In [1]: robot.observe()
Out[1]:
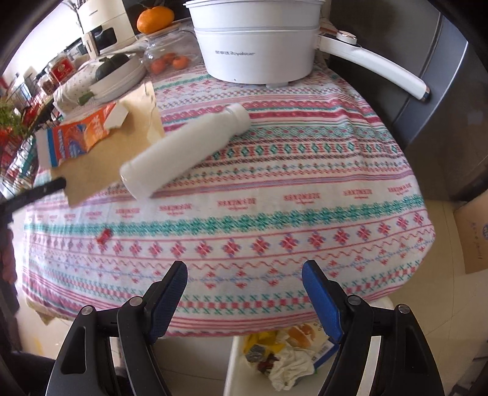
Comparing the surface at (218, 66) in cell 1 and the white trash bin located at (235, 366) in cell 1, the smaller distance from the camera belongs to the white trash bin located at (235, 366) in cell 1.
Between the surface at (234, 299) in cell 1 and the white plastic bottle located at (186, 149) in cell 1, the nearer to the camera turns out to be the surface at (234, 299) in cell 1.
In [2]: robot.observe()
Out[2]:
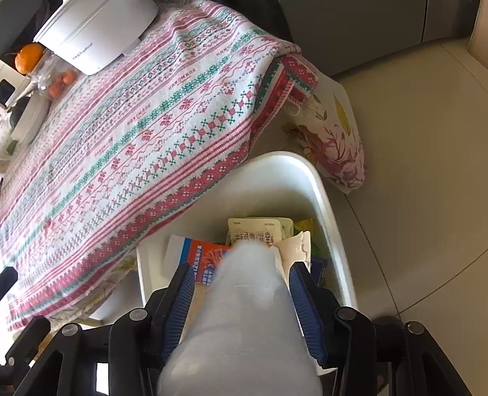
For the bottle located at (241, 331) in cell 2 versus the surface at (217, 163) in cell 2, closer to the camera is the bottle located at (241, 331) in cell 2.
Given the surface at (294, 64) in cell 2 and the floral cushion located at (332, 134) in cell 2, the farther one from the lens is the floral cushion located at (332, 134) in cell 2.
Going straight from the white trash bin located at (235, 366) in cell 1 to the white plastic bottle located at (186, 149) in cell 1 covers 265 mm.
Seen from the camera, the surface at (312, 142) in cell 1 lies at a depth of 219 mm.
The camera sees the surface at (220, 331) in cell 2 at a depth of 79 mm.
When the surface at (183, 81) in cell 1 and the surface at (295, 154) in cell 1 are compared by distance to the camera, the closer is the surface at (295, 154) in cell 1.
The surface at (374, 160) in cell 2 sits 450 mm from the camera.
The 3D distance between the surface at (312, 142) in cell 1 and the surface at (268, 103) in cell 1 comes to 98 mm.
